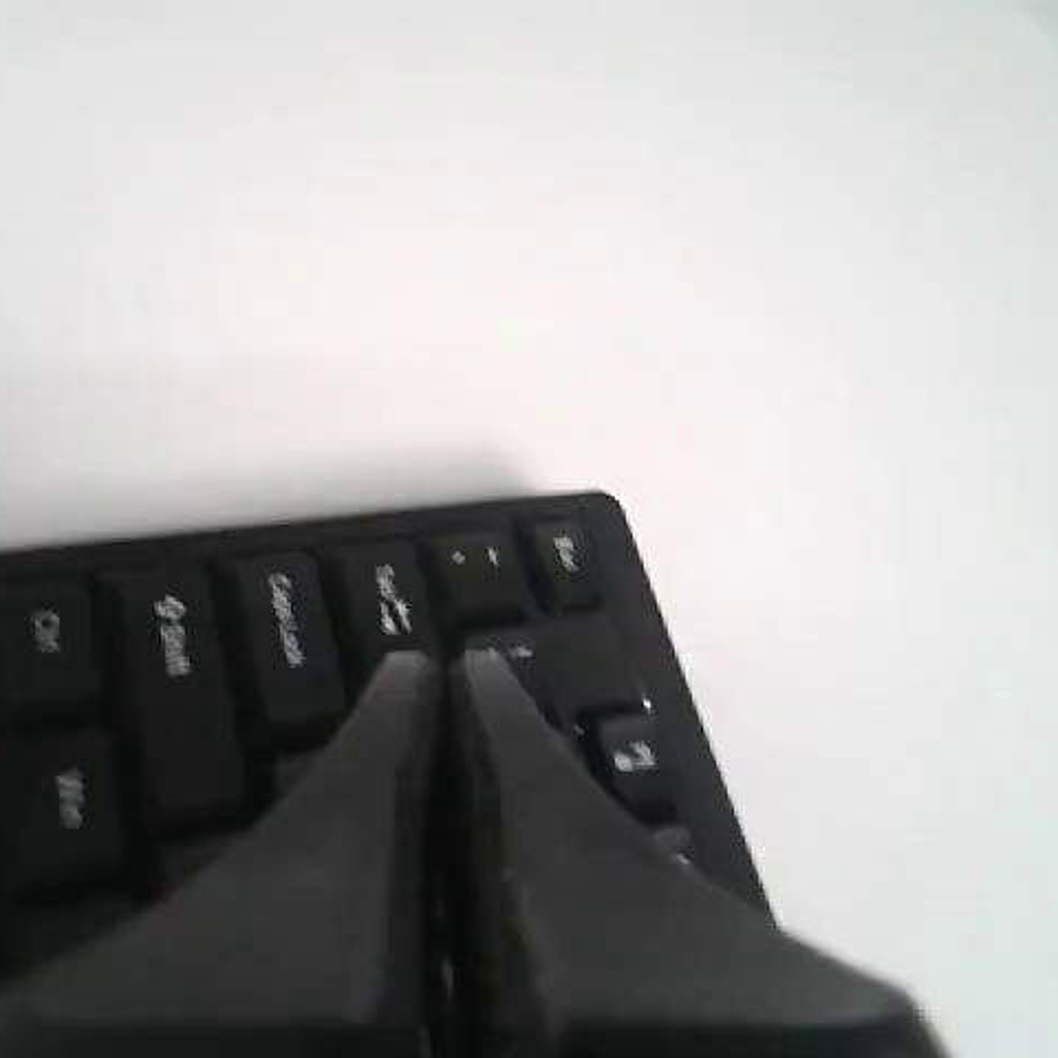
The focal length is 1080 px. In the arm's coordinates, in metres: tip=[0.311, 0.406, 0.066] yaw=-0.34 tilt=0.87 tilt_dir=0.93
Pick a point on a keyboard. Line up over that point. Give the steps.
Keyboard: at (80, 717)
Where the gripper would land: (276, 869)
Gap right in the image ≈ -0.036 m
Gap up in the image ≈ 0.018 m
Image right, in the arm's axes = (cos(yaw), sin(yaw)) = (cos(-0.34), sin(-0.34)) = (0.943, -0.333)
Image up, in the arm's axes = (-sin(yaw), cos(yaw)) = (0.333, 0.943)
Move = gap right × image right + gap up × image up = -0.036 × (0.943, -0.333) + 0.018 × (0.333, 0.943) = (-0.028, 0.029) m
Goal = tip + move = (0.311, 0.406) + (-0.028, 0.029) = (0.283, 0.435) m
Distance to move = √((-0.028)² + 0.029²) = 0.040 m
Lined up before the move (within 0.02 m)? 0.040 ≥ 0.02, so no
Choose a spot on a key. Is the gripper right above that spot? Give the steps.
Key: at (177, 717)
Where the gripper would land: (276, 869)
Gap right in the image ≈ -0.022 m
Gap up in the image ≈ 0.019 m
Image right, in the arm's axes = (cos(yaw), sin(yaw)) = (cos(-0.34), sin(-0.34)) = (0.943, -0.333)
Image up, in the arm's axes = (-sin(yaw), cos(yaw)) = (0.333, 0.943)
Move = gap right × image right + gap up × image up = -0.022 × (0.943, -0.333) + 0.019 × (0.333, 0.943) = (-0.014, 0.025) m
Goal = tip + move = (0.311, 0.406) + (-0.014, 0.025) = (0.297, 0.431) m
Distance to move = √((-0.014)² + 0.025²) = 0.029 m
Lined up (within 0.02 m)? 0.029 ≥ 0.02, so no
